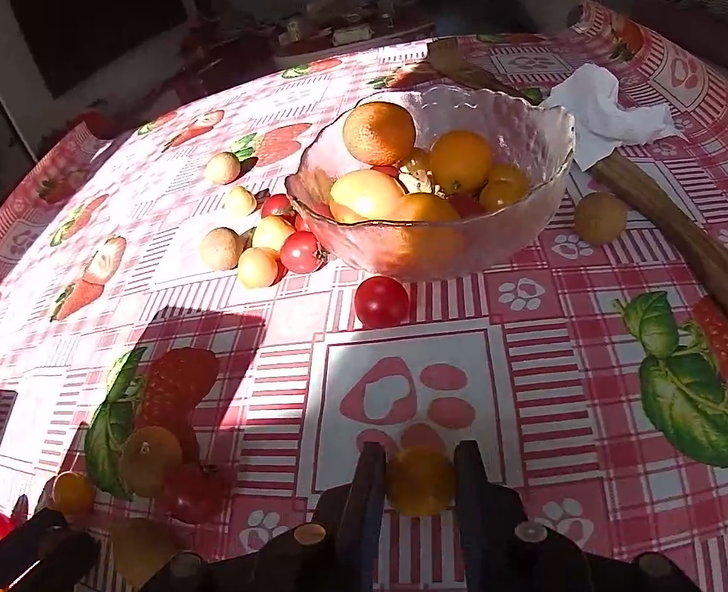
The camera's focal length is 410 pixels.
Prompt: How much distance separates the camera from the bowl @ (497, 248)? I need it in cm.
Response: 15 centimetres from the camera.

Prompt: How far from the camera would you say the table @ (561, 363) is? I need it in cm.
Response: Roughly 13 centimetres.

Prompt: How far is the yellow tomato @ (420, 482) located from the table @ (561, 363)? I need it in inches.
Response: Close to 3 inches.

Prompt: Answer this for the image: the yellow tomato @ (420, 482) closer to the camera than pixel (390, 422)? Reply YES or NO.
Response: YES

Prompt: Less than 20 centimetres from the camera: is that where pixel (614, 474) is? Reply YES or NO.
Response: YES

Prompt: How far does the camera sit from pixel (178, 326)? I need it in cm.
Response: Looks like 20 centimetres.

